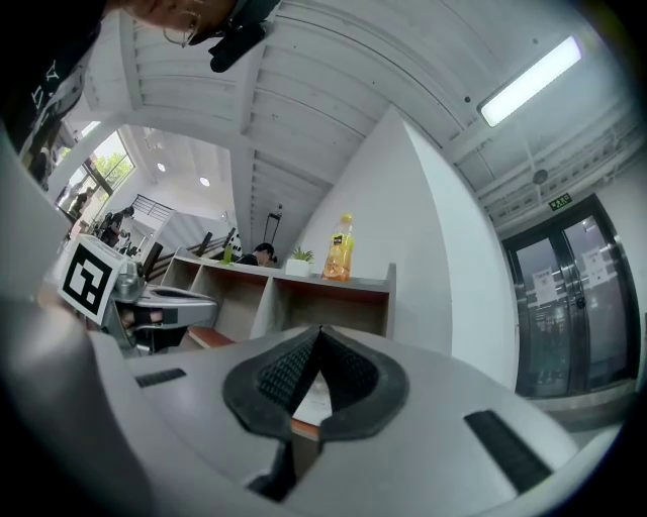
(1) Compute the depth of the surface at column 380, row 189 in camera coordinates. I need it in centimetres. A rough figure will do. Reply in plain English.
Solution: 71 cm or so.
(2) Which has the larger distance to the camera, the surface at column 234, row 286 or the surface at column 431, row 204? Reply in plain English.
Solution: That's the surface at column 234, row 286.
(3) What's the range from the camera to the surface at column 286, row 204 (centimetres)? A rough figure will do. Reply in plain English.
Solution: The depth is 249 cm.
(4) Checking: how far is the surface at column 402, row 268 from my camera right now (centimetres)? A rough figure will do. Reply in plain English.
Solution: It's roughly 42 cm from the lens.
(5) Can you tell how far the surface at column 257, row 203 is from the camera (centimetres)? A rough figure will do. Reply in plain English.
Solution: 262 cm.
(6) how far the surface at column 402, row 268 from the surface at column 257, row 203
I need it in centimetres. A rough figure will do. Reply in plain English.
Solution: 282 cm or so.
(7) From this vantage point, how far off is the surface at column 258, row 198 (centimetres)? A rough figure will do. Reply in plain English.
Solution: About 249 cm from the camera.
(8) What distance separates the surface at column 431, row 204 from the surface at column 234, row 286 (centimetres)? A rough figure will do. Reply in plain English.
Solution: Roughly 71 cm.
